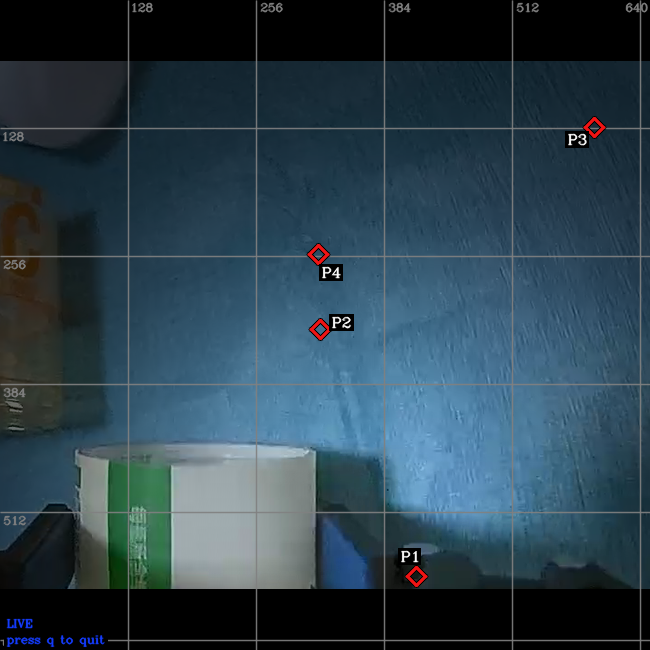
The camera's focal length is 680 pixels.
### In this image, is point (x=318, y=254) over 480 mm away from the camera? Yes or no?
No.

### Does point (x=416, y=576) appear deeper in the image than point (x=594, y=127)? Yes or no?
No.

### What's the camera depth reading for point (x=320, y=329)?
~196 mm.

